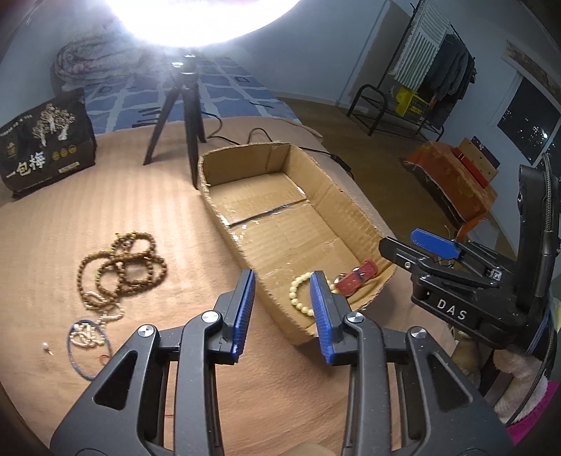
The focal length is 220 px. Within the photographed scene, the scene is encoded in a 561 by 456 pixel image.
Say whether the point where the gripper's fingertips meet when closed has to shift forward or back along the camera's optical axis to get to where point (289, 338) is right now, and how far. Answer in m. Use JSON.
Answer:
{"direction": "forward", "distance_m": 0.075}

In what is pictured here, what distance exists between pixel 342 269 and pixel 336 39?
73.46 inches

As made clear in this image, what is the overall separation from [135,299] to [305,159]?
1.018 ft

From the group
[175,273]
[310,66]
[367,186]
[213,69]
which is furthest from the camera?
[310,66]

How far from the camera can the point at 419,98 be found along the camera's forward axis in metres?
1.49

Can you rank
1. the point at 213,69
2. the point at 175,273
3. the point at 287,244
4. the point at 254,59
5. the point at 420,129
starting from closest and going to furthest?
1. the point at 175,273
2. the point at 287,244
3. the point at 213,69
4. the point at 254,59
5. the point at 420,129

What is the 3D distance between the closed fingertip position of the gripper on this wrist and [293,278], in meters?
0.13

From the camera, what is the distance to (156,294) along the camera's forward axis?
0.20 metres

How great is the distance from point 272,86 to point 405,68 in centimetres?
114.0

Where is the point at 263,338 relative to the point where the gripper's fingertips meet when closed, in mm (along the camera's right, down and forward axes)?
(-19, 91, 77)

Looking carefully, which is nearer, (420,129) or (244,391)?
(244,391)

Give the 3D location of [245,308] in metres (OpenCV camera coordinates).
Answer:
(-0.015, 0.036, 0.084)

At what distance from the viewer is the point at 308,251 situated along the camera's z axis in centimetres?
28.8

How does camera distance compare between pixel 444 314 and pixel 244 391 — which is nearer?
pixel 444 314

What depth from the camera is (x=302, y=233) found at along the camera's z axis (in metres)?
0.31

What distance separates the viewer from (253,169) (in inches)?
13.52

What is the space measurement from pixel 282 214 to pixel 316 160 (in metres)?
0.20

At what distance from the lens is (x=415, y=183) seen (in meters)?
1.31

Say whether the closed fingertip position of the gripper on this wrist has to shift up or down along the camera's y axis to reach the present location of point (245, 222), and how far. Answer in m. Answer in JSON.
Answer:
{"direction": "up", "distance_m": 0.033}

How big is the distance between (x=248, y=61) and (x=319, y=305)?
167.1 centimetres

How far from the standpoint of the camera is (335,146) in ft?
4.13

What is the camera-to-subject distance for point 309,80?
154.9 centimetres

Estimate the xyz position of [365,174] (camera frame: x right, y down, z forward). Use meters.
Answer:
(0.479, -0.265, 1.146)

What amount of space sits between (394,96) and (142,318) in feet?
7.57

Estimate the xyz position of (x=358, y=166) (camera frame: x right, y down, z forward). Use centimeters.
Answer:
(45.4, -32.1, 118.0)

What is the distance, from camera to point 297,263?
0.890 feet

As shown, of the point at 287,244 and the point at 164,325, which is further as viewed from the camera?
the point at 287,244
